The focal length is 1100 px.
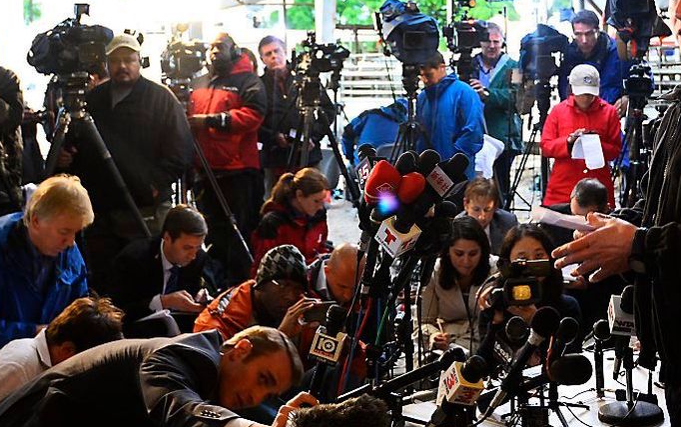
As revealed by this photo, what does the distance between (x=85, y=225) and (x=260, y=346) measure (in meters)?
1.42

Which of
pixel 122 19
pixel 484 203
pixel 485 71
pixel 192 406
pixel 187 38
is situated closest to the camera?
pixel 192 406

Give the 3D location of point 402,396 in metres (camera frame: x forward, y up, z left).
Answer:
(2.59, -0.43, -0.15)

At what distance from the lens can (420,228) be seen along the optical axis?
244 cm

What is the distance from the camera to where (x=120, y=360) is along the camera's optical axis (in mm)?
2690

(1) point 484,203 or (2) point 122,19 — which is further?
(2) point 122,19

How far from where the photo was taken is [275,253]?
4041 millimetres

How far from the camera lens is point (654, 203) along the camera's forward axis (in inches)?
90.1

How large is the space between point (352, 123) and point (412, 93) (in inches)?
38.8

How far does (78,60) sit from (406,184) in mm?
3010

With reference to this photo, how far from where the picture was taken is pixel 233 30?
12.0 m

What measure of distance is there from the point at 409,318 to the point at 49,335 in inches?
41.9

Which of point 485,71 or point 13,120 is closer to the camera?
point 13,120

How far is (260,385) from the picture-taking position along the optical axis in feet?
8.89

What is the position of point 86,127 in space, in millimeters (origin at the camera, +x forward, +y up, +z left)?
(4947, 384, 1135)

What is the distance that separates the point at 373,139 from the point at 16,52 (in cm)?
792

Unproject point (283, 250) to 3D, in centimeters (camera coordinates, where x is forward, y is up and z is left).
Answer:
(406, -14, 21)

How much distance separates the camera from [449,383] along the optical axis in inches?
93.8

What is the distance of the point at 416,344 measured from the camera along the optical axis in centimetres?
423

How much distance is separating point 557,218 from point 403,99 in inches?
175

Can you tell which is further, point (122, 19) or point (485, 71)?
point (122, 19)

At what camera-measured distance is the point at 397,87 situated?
11.7 metres

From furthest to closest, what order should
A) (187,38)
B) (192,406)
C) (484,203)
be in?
(187,38), (484,203), (192,406)
